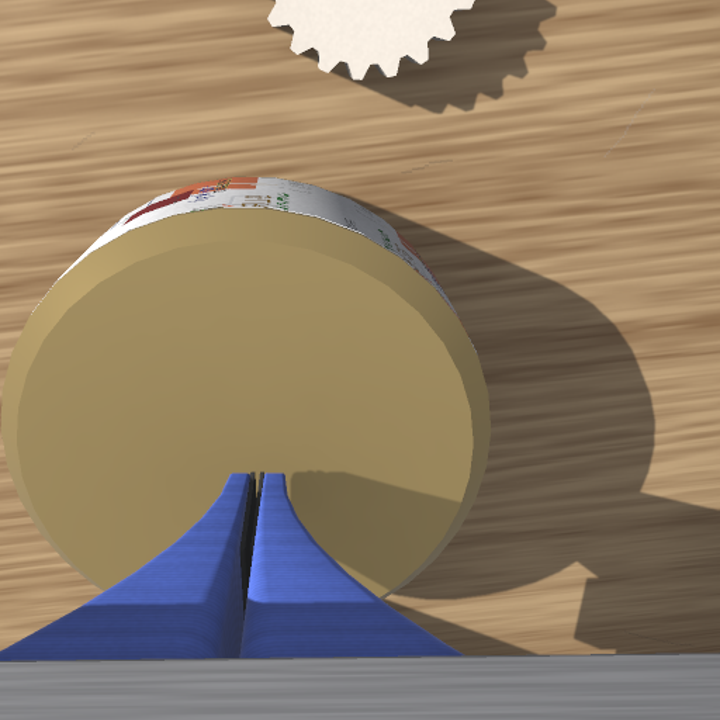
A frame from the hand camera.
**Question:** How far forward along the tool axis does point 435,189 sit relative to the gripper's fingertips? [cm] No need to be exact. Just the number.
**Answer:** 4

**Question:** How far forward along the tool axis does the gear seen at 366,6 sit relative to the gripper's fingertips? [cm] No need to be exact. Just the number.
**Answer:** 3

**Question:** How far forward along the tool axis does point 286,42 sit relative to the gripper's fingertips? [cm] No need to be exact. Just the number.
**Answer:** 4

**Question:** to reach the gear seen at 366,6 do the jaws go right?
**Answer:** Yes

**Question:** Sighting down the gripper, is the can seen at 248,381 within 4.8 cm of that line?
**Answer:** Yes

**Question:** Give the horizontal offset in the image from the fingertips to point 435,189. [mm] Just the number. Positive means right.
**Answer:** 33

